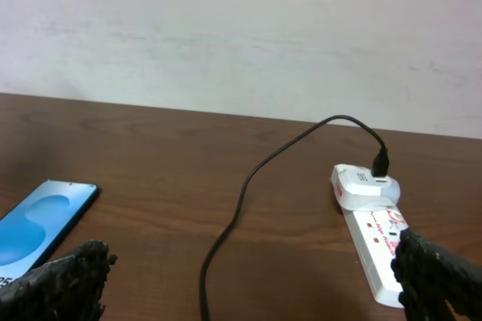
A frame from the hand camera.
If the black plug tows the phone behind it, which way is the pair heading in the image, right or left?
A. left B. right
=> B
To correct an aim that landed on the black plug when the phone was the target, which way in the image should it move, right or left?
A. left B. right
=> A
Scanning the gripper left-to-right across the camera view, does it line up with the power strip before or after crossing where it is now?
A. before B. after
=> B
